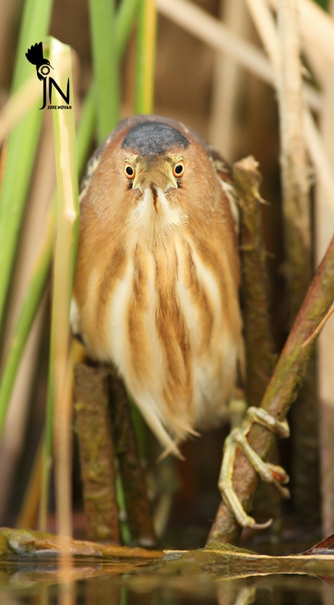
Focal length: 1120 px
Before I do anything, I need to know how wide the dry reed stem at (254, 283) is. [cm] Use a full sentence. Answer: The physical width of the dry reed stem at (254, 283) comes out to 1.1 cm.
Before I do anything, I need to know how wide the little bittern at (162, 276) is. [cm] Use a full sentence. Answer: The physical width of the little bittern at (162, 276) comes out to 7.8 cm.
Before I do anything, I need to know how wide the brown twig at (131, 467) is. [cm] Use a full sentence. Answer: The physical width of the brown twig at (131, 467) comes out to 1.0 cm.
In the real world, how long is the vertical stalk at (63, 307), in cm? Use a full sentence. Answer: The longest side of the vertical stalk at (63, 307) is approximately 19.9 cm.
Give me the longest visible dimension of the brown twig at (131, 467). [cm] Use a full sentence. Answer: The physical length of the brown twig at (131, 467) comes to roughly 9.1 cm.
What's the as-the-crow-flies distance from the dry reed stem at (254, 283) to the vertical stalk at (63, 307), in cm? Use a full sentence. Answer: A string stretched from the dry reed stem at (254, 283) to the vertical stalk at (63, 307) would measure 12.1 cm.
